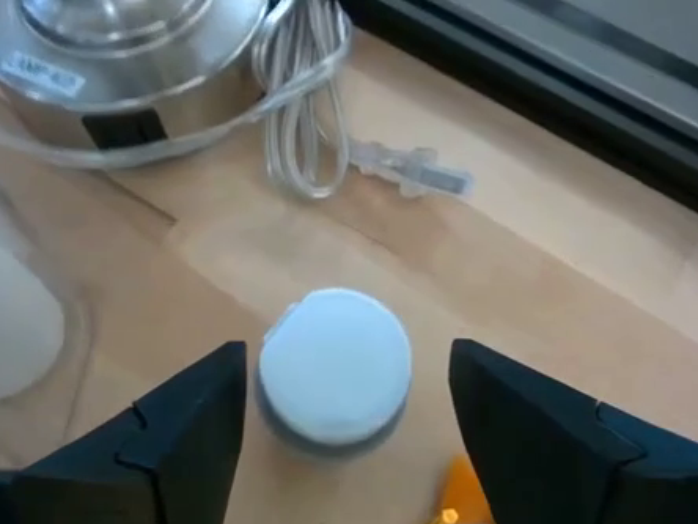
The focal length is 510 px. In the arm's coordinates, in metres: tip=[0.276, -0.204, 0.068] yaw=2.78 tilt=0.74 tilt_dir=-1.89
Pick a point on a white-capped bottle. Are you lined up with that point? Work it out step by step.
White-capped bottle: at (334, 365)
Spot straight below the gripper: (360, 365)
Gap right in the image ≈ -0.006 m
Gap up in the image ≈ -0.004 m
Image right, in the arm's axes = (cos(yaw), sin(yaw)) = (cos(2.78), sin(2.78)) = (-0.935, 0.354)
Image up, in the arm's axes = (-sin(yaw), cos(yaw)) = (-0.354, -0.935)
Move = gap right × image right + gap up × image up = -0.006 × (-0.935, 0.354) + (-0.004) × (-0.354, -0.935) = (0.007, 0.002) m
Goal = tip + move = (0.276, -0.204) + (0.007, 0.002) = (0.283, -0.202) m
Length of the move = √(0.007² + 0.002²) = 0.007 m
Lined up (within 0.02 m)? 0.007 < 0.02, so yes
